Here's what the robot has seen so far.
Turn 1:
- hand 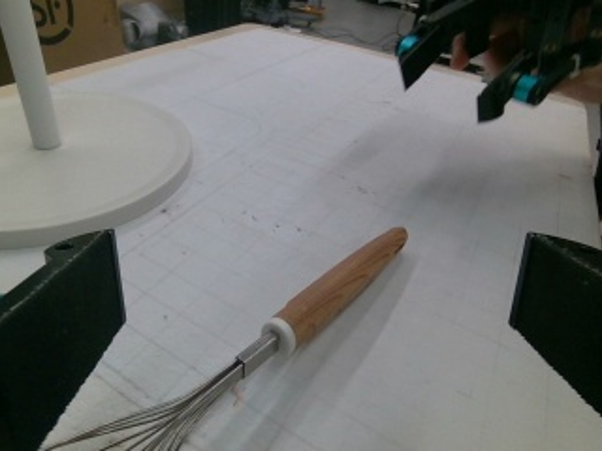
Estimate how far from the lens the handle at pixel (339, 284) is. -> approximately 19.6 centimeters
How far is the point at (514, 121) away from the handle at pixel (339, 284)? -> approximately 39.1 centimeters
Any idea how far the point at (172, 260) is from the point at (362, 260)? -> approximately 10.6 centimeters
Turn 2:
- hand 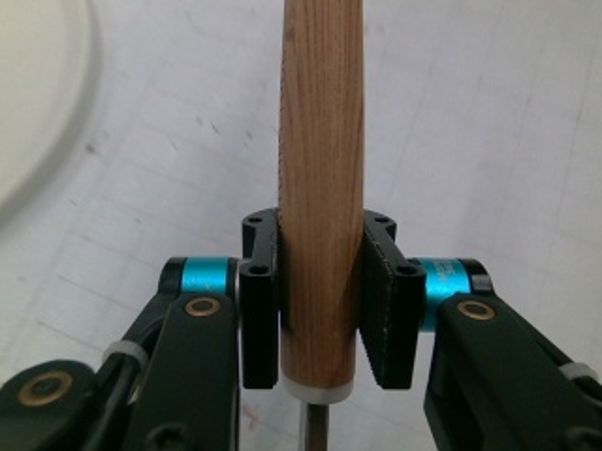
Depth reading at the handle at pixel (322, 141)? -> approximately 8.0 centimeters
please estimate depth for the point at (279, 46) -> approximately 20.3 centimeters
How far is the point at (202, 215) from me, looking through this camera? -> approximately 17.6 centimeters
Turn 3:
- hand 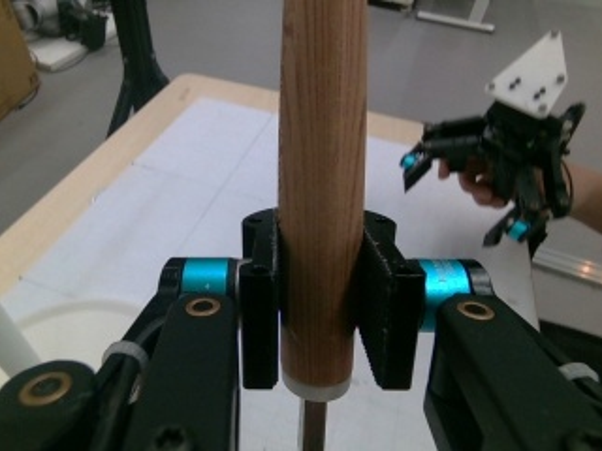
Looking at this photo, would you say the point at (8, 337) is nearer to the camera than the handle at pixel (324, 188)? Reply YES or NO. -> NO
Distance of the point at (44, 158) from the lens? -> approximately 144.2 centimeters
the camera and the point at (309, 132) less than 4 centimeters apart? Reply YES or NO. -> NO
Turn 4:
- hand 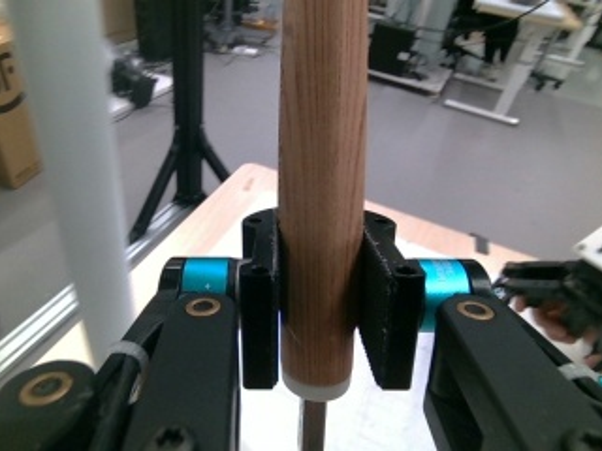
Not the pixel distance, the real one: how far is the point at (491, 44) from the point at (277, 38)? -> approximately 179.8 centimeters
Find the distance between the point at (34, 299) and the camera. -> approximately 115.9 centimeters
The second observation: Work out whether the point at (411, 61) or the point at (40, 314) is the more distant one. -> the point at (411, 61)
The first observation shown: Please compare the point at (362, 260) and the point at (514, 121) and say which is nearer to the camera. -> the point at (362, 260)
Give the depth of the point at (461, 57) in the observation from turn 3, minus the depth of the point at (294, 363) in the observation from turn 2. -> 242.7 centimeters
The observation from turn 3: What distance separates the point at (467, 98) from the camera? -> approximately 213.2 centimeters
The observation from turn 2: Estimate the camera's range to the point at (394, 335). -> approximately 7.5 centimeters
